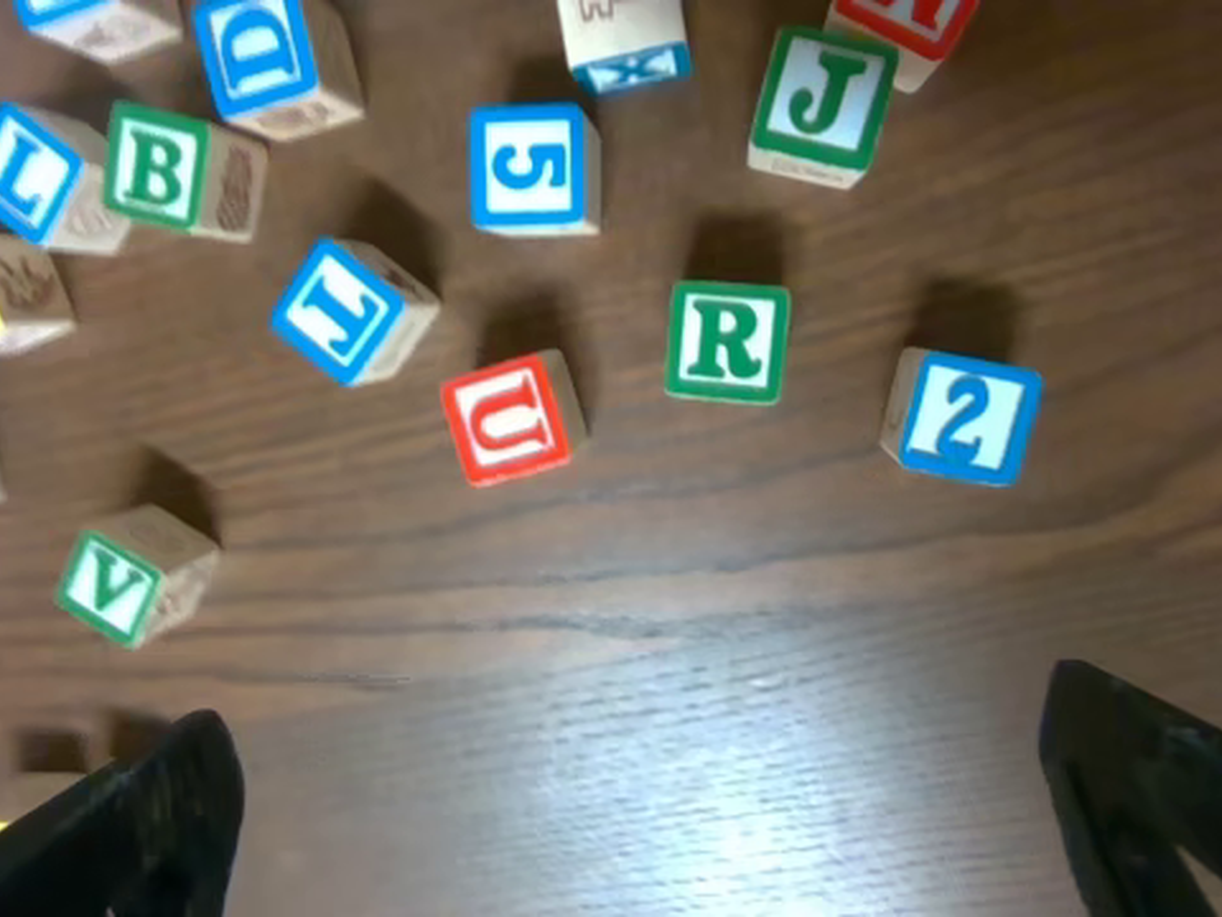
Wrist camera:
the green picture cube at [729, 317] depth from viewpoint (cm): 21.1
the cropped cube at [535, 143] width (cm): 3.3
camera-to-cropped cube at [535, 143] distance (cm): 21.1
the green picture cube at [729, 317] width across (cm): 2.9
dist the green picture cube at [729, 317] to the cropped cube at [535, 143] (cm): 6.6
